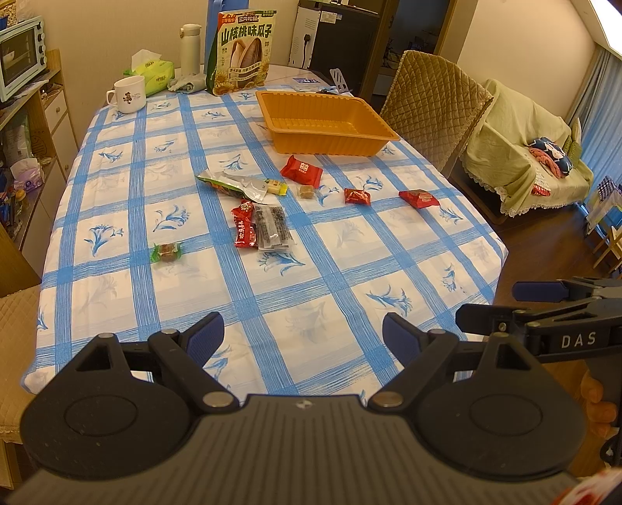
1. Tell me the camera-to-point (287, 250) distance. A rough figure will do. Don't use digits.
Fifteen inches.
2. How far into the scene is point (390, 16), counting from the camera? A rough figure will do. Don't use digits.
Eighty-four inches.
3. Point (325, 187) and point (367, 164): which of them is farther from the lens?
Point (367, 164).
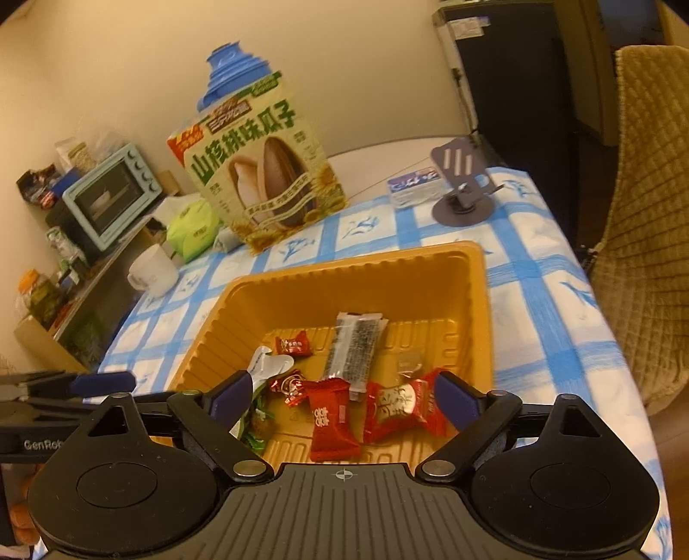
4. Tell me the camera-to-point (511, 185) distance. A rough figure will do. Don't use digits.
Sixteen inches.
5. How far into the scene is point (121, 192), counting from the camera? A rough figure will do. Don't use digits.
Forty-three inches.
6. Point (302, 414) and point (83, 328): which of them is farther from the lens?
Point (83, 328).
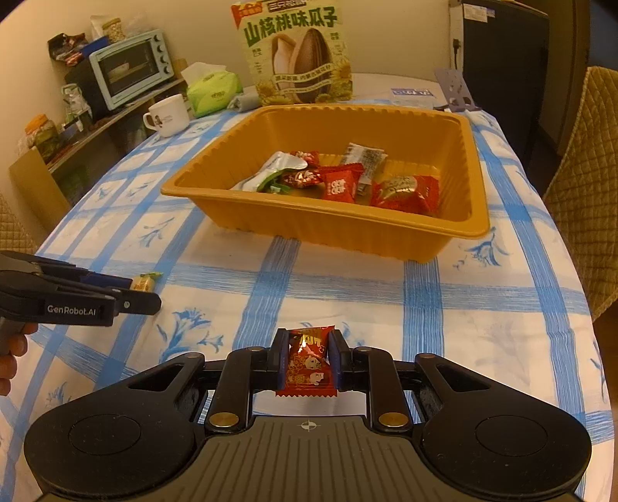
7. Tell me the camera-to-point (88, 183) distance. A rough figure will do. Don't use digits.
Forty-two inches.
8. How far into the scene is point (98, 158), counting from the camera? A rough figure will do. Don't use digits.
Forty-four inches.
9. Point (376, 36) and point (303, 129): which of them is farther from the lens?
Point (376, 36).
